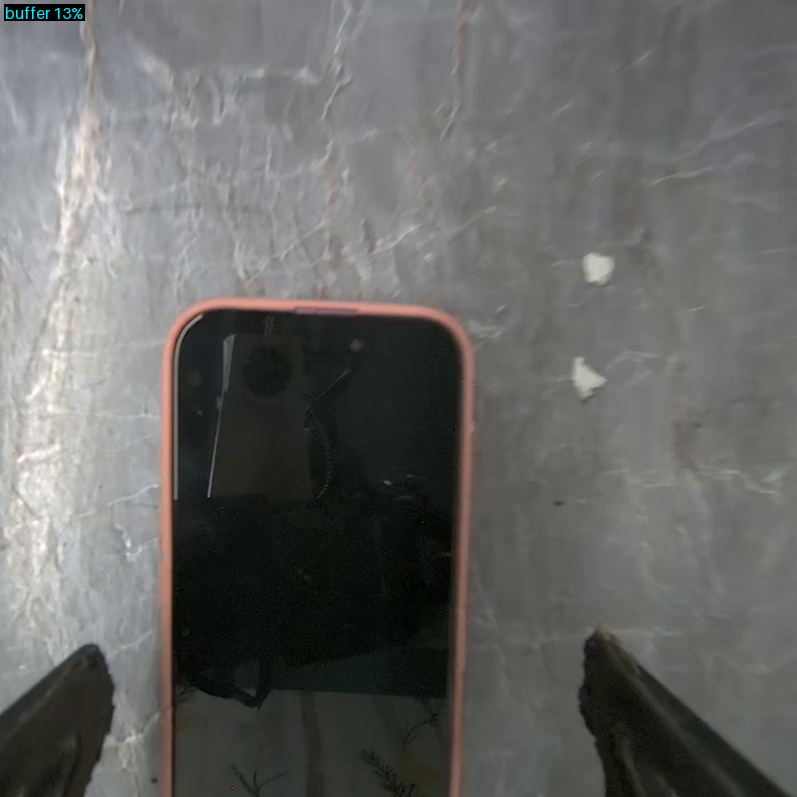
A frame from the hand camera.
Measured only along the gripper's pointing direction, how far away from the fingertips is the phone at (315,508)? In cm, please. 3.6 centimetres
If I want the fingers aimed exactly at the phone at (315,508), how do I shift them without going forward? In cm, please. left: 0.6 centimetres, up: 0.9 centimetres
